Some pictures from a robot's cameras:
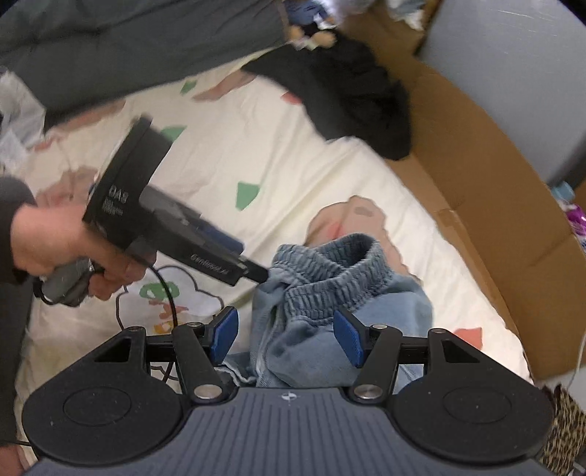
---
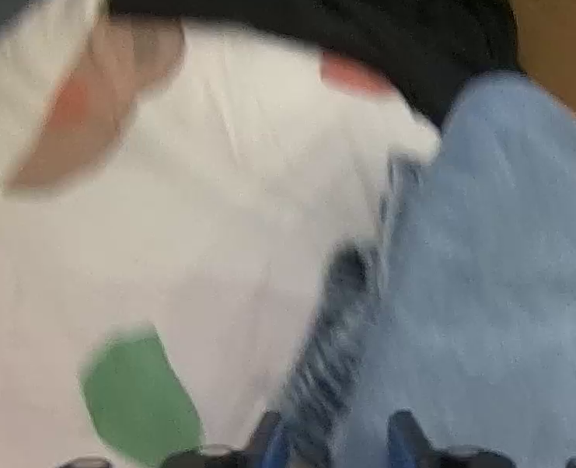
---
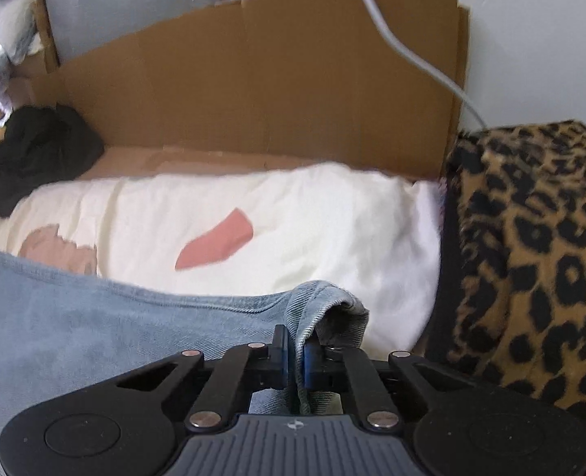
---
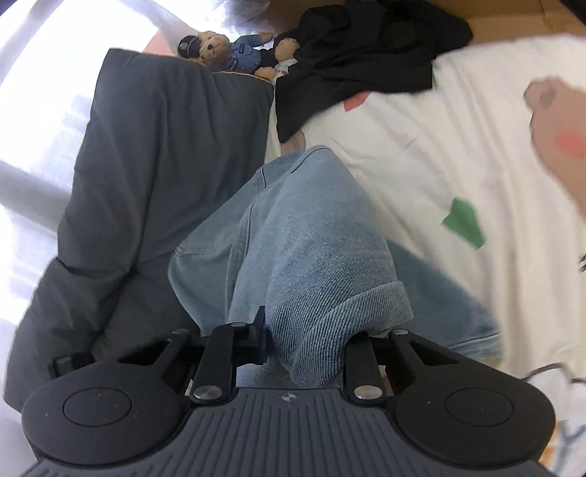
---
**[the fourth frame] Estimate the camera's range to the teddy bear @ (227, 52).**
20.4in

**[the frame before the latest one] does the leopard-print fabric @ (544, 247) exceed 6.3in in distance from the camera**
No

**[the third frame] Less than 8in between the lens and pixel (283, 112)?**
No

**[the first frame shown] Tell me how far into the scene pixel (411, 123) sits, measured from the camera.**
22.9in

